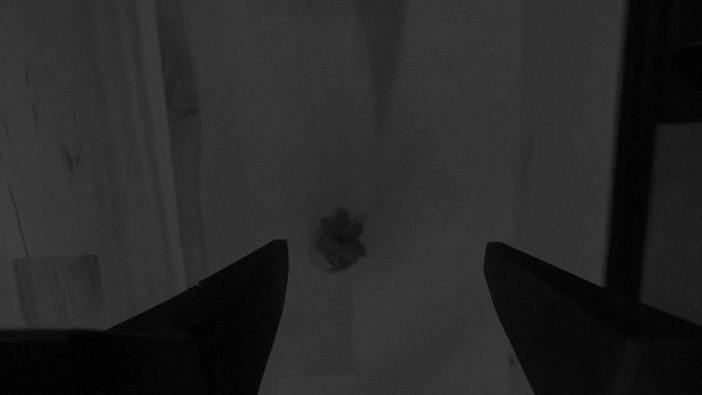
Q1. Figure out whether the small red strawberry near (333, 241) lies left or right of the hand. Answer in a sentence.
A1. I'd say left.

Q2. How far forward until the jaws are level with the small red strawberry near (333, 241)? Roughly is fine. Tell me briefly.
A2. 55 millimetres along the approach axis.

